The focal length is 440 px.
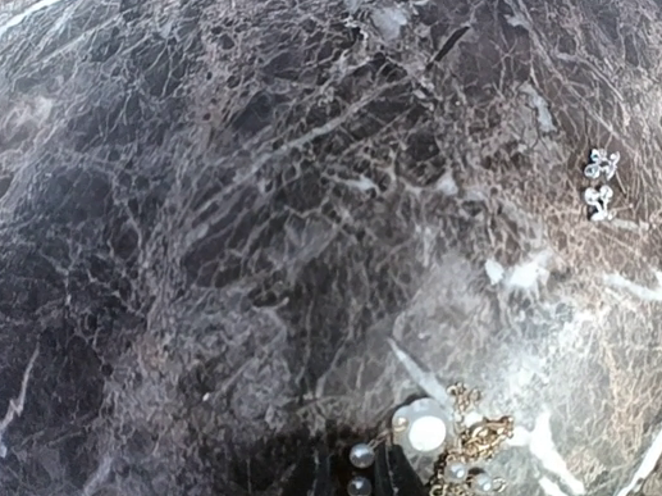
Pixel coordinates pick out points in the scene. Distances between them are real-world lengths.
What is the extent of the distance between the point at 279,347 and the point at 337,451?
0.029 metres

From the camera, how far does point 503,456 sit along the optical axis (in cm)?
9.7

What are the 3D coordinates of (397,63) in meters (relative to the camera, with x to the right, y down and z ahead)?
(0.018, -0.050, 0.112)

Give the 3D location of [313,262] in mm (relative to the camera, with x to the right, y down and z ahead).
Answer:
(-4, 3, 105)

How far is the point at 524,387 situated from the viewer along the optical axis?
0.327 feet

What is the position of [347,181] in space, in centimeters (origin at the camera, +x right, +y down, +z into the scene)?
(0.4, -1.6, 10.7)

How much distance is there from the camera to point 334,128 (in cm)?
10.9

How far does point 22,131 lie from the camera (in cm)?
11.1

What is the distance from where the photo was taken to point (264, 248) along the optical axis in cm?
10.5

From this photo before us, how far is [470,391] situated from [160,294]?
8.0 centimetres

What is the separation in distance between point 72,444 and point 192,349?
47mm

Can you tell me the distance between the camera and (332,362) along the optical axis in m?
0.101

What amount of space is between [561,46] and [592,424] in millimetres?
111

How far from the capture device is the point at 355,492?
73mm

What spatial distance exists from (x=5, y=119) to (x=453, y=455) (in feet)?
0.540

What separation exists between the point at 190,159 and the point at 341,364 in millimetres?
64

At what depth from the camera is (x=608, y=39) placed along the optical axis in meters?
0.114

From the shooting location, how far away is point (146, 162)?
0.357 feet
